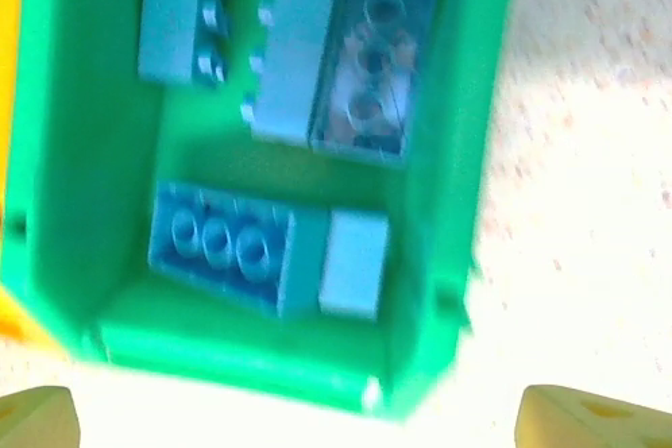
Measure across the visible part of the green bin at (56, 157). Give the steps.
True span ≈ 11.8 cm
Edge pixels: (12, 120), (483, 155)
Span in the image = √((483 − 12)² + (155 − 120)²) = 472 px
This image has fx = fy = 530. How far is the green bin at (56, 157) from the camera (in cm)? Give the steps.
Depth = focal length × true span ÷ span in the image = 530 × 11.8 ÷ 472 = 13.2 cm
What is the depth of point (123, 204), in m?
0.185
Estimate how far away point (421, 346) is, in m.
0.128
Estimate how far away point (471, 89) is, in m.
0.121
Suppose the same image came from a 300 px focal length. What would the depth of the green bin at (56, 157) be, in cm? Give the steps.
Depth = focal length × true span ÷ span in the image = 300 × 11.8 ÷ 472 = 7.5 cm
